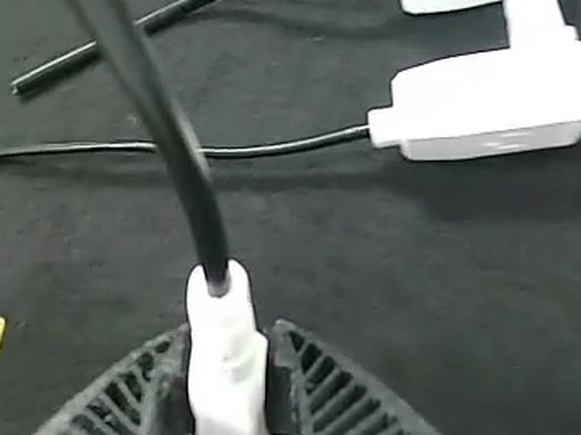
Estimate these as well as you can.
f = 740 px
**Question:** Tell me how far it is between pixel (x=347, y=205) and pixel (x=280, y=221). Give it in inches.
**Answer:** distance from pixel (x=347, y=205) to pixel (x=280, y=221) is roughly 0.8 in

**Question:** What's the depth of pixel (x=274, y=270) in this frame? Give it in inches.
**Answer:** From where the picture was taken, pixel (x=274, y=270) is about 8.1 in away.

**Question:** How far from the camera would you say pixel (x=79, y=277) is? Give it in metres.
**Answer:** The z-distance from the camera to pixel (x=79, y=277) is 0.213 m.

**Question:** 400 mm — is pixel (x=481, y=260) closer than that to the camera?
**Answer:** Yes

